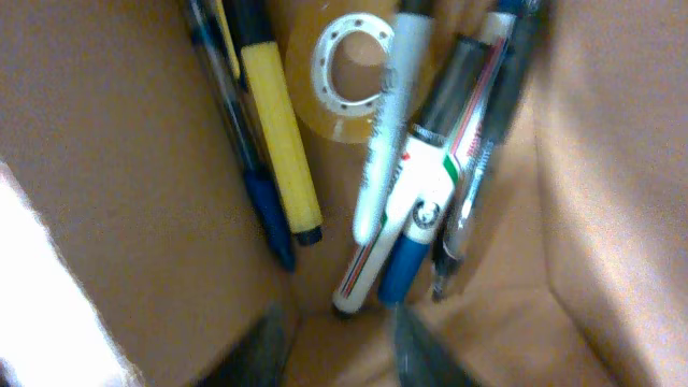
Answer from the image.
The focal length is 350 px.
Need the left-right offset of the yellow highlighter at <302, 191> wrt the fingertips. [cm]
Left 1.6 centimeters
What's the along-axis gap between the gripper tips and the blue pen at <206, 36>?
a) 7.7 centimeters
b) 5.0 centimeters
a
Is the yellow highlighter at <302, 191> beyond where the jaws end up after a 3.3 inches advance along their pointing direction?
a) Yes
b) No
b
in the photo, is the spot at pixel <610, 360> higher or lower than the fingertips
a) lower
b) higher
a
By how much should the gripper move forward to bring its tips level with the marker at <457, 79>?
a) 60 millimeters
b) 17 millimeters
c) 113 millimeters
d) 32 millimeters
a
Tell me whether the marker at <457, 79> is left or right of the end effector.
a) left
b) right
b
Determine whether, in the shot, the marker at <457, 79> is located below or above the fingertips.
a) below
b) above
b
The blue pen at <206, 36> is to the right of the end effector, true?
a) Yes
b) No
b
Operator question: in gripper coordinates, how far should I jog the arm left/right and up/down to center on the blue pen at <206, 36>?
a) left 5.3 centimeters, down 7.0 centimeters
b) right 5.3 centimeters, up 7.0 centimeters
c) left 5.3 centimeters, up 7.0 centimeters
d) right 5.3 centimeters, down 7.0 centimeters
c
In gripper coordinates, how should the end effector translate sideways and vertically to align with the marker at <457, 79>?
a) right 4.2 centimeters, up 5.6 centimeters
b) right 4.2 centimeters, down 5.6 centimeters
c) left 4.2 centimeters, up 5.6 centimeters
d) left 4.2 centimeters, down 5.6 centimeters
a
